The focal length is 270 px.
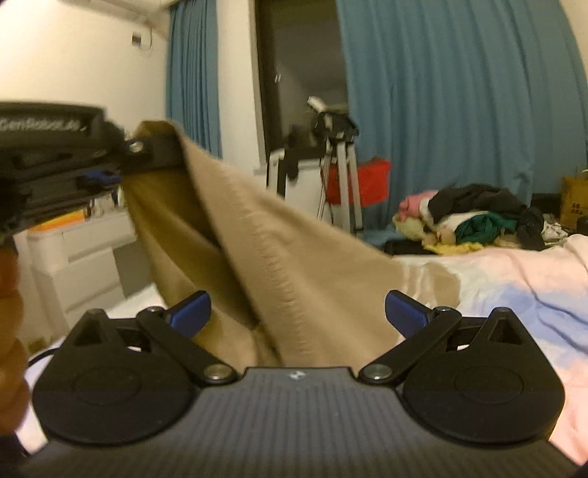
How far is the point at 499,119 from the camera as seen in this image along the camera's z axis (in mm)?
1120

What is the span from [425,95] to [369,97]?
0.321 meters

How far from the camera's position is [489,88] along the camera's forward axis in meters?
1.109

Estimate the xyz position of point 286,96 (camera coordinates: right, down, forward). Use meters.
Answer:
(-0.090, -0.925, 1.741)

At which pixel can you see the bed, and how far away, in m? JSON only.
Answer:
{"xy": [515, 279], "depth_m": 0.381}

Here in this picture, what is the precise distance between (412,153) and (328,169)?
574 mm

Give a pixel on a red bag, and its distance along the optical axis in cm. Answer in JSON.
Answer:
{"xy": [360, 180], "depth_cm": 117.3}

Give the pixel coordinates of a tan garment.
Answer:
[279,257]

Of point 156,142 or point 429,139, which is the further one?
point 429,139

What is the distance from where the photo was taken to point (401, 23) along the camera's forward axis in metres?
1.159

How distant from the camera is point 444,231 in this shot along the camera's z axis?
3.359 ft

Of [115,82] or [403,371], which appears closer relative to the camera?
[403,371]

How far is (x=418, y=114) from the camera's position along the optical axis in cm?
131.0

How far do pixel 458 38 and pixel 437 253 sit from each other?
4.127ft

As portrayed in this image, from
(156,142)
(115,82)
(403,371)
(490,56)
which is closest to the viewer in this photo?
(403,371)

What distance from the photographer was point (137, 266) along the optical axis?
1.527 meters

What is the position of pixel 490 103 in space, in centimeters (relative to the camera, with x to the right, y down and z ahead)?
(108.0, -70.4, 113.3)

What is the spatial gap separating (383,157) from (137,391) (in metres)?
1.515

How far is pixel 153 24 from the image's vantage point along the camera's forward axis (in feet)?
4.714

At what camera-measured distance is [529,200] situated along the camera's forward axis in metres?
1.127
